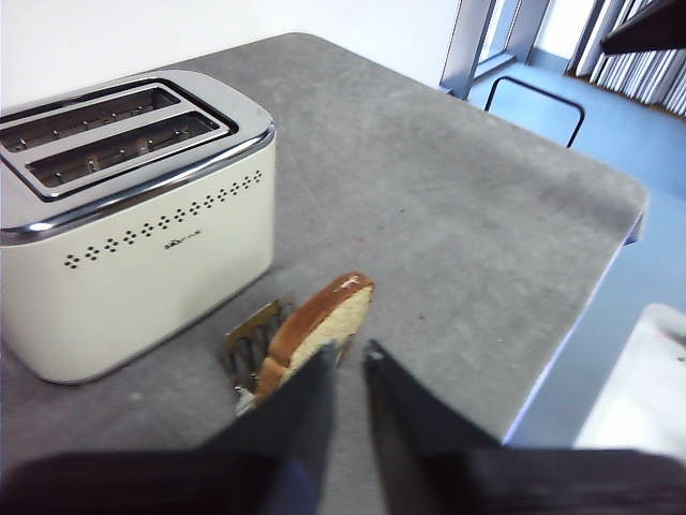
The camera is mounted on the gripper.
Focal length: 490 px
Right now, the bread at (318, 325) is 0.190m from the gripper tips.
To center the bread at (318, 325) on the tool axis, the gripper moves 0.021m to the left and 0.082m down.
